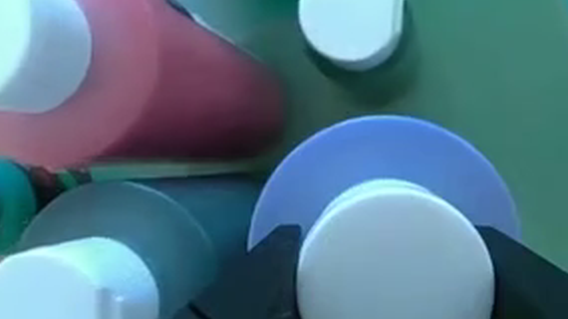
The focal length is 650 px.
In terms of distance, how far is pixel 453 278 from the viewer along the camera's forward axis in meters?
0.085

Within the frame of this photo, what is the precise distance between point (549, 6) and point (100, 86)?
188 millimetres

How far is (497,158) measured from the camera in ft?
0.828

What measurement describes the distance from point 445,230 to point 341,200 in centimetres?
1.6

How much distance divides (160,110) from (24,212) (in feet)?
0.335

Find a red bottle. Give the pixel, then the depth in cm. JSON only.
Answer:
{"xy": [126, 76], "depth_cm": 13.6}

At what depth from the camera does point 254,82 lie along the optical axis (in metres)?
0.214

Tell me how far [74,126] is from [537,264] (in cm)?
9.6

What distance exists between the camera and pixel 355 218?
0.087 m

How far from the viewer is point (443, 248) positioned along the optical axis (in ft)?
0.279

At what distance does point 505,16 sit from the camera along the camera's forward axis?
25.2 centimetres

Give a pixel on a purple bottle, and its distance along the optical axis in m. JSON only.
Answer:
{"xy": [389, 208], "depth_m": 0.086}

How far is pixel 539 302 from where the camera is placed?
7.4 centimetres

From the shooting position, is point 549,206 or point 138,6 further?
point 549,206

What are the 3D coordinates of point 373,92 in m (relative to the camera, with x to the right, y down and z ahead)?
(0.037, -0.027, 0.261)

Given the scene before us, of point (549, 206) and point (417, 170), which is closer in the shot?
point (417, 170)

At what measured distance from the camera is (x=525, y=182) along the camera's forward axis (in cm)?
25.0

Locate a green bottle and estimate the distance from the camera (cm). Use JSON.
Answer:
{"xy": [351, 20], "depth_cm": 16.3}

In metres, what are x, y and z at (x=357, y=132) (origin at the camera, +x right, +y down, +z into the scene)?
(0.013, -0.005, 0.113)
